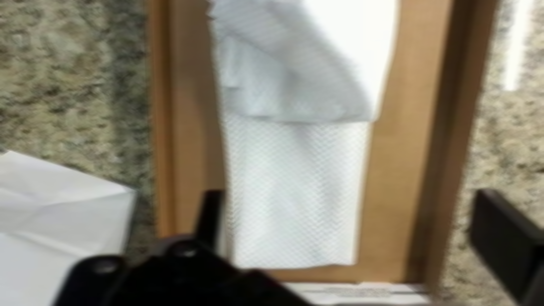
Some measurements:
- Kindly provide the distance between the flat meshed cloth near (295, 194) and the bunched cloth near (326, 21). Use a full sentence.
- The segment joining the flat meshed cloth near (295, 194) and the bunched cloth near (326, 21) has a length of 18.4 cm.
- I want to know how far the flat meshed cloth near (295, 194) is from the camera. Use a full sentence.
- The flat meshed cloth near (295, 194) lies at roughly 48.1 cm from the camera.
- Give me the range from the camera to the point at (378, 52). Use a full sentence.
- Along the camera's viewing axis, the point at (378, 52) is 40.2 cm out.
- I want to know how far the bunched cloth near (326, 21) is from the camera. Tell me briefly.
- The depth of the bunched cloth near (326, 21) is 38.2 cm.
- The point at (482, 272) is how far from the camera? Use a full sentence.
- The distance from the camera to the point at (482, 272) is 55.7 cm.
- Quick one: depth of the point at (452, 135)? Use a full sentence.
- In camera coordinates, the point at (452, 135) has a depth of 49.6 cm.
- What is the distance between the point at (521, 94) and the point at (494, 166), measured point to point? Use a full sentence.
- The segment joining the point at (521, 94) and the point at (494, 166) has a length of 8.4 cm.
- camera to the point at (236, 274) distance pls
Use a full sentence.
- Looking through the camera, the point at (236, 274) is about 10.0 cm away.
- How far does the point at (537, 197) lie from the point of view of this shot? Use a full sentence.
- Along the camera's viewing axis, the point at (537, 197) is 52.9 cm out.
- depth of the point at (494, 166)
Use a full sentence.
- The point at (494, 166) lies at roughly 51.6 cm from the camera.
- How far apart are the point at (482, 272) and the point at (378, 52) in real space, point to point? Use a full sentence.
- Between the point at (482, 272) and the point at (378, 52), the distance is 32.8 cm.
